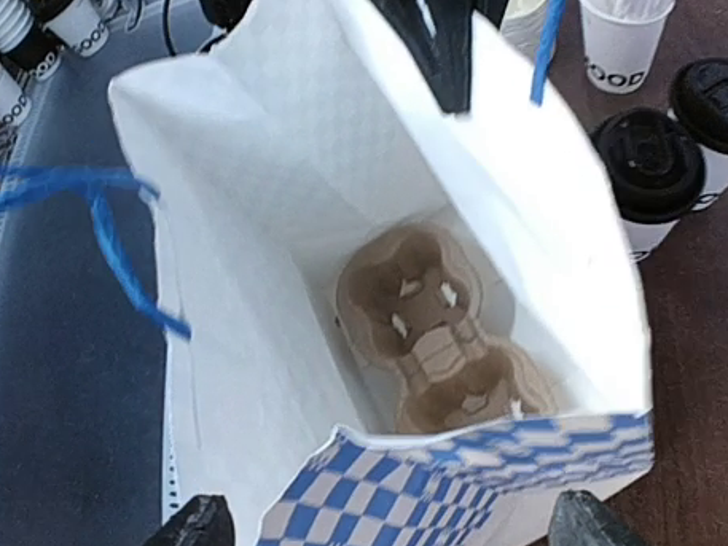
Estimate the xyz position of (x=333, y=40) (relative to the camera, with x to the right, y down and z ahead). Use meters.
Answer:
(-0.016, -0.116, 0.254)

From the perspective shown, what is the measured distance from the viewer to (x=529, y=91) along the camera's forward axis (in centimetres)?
16.4

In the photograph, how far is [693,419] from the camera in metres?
0.356

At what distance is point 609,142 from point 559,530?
305 mm

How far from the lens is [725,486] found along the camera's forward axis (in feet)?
1.079

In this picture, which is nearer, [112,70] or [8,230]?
[8,230]

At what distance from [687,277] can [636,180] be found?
13.8 cm

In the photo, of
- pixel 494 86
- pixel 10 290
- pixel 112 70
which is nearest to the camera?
pixel 494 86

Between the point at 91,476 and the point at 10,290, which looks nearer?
the point at 91,476

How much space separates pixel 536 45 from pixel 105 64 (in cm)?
63.5

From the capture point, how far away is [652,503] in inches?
13.52

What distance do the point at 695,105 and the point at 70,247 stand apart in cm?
66.3

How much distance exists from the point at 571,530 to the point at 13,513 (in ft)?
2.071

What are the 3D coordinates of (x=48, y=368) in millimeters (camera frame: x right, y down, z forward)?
(-359, 113, 540)

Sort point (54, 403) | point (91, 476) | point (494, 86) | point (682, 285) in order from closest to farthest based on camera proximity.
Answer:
point (494, 86) → point (682, 285) → point (91, 476) → point (54, 403)

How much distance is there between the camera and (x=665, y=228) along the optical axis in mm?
344

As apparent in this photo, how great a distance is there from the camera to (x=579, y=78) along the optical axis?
495 mm

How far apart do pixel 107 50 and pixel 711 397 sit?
35.73 inches

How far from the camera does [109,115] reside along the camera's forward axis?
0.674 meters

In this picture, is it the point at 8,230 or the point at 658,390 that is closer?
the point at 658,390

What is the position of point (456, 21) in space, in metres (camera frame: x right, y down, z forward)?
(0.032, -0.089, 0.175)

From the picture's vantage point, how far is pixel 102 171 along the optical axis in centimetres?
63.2

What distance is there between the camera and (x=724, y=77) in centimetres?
32.1
